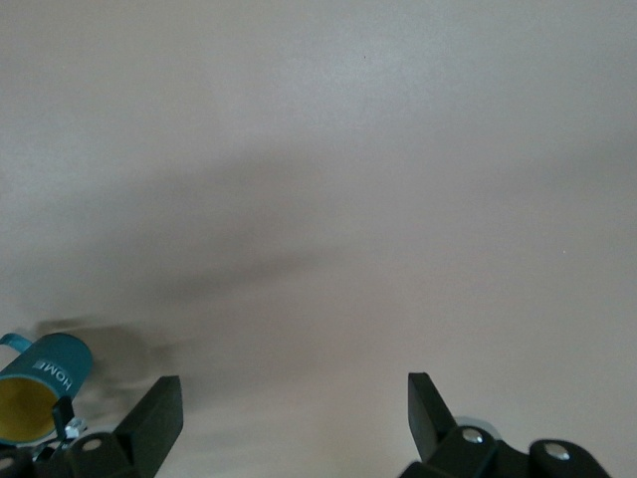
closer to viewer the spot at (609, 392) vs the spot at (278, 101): the spot at (278, 101)
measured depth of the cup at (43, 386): 0.408 m
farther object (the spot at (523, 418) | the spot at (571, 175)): the spot at (523, 418)
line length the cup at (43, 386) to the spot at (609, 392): 0.719 m
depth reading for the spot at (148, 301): 0.470 m
